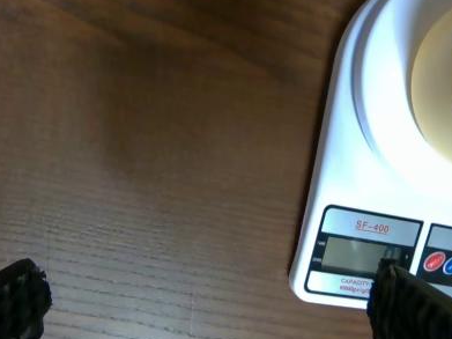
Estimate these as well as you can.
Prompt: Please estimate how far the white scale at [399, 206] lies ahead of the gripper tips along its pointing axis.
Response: Along the gripper's pointing direction, the white scale at [399, 206] lies ahead of the fingertips by 4.8 in.

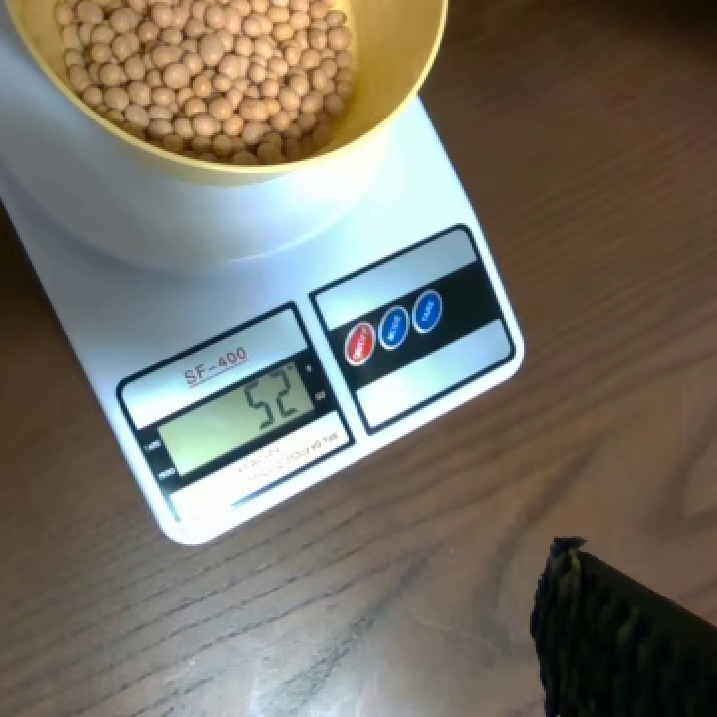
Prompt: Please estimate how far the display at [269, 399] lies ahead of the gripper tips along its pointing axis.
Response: Along the gripper's pointing direction, the display at [269, 399] lies ahead of the fingertips by 5.0 in.

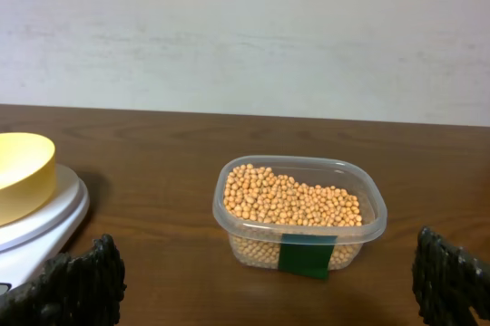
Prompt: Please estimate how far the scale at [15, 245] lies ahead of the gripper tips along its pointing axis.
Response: Along the gripper's pointing direction, the scale at [15, 245] lies ahead of the fingertips by 5.4 in.

